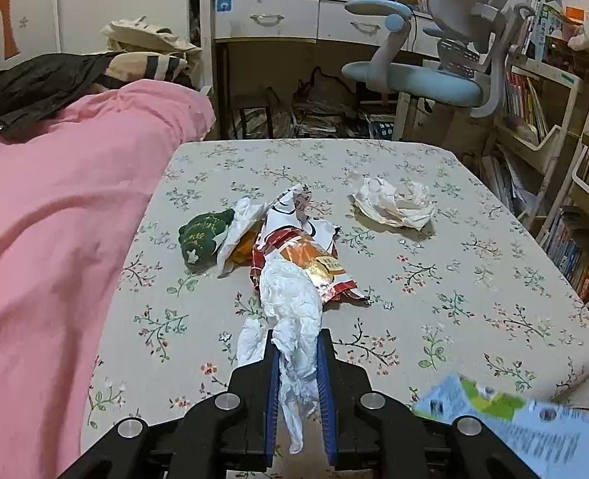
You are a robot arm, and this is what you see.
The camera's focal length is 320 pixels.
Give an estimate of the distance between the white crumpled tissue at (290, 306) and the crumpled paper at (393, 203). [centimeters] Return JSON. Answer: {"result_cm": 25.3}
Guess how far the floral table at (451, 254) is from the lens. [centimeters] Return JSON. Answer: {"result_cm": 31.9}
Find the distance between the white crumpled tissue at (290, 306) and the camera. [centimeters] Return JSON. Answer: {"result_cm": 12.1}
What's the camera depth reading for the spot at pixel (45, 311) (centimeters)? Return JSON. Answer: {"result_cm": 18.5}
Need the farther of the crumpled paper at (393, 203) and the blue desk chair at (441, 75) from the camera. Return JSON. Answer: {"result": "blue desk chair"}
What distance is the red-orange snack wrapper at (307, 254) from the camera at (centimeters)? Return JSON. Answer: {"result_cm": 27.5}
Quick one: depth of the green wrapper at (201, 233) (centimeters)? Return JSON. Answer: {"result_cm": 28.1}
